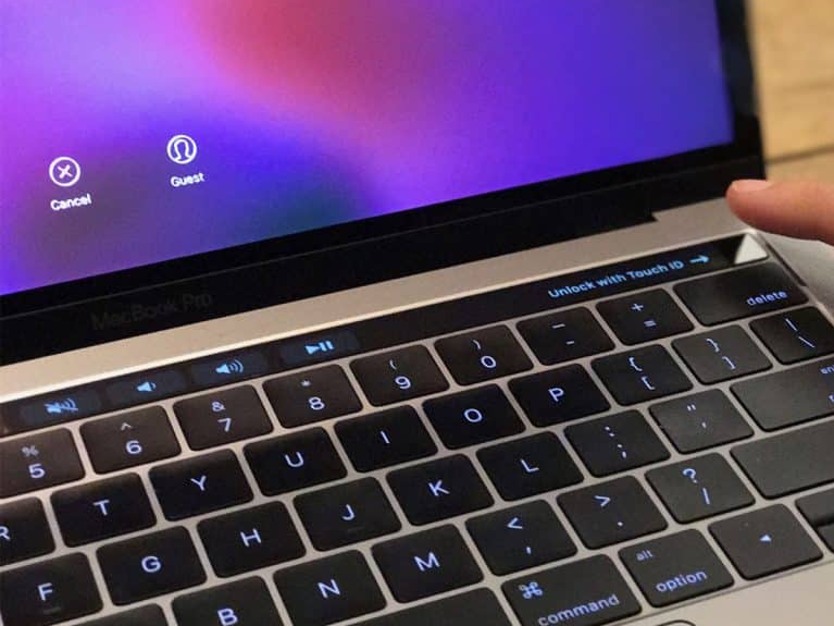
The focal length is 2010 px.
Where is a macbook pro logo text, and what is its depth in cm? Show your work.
Pixel: (150, 310)
Opposite edges: (91, 322), (212, 298)
Apparent span = √((212 − 91)² + (322 − 298)²) = 123 px
Physical span ≈ 2.7 cm
Depth = focal length × physical span ÷ apparent span = 2010 × 2.7 ÷ 123 = 44.1 cm
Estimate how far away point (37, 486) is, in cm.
40.8
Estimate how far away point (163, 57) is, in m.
0.443
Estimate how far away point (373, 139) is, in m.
0.458
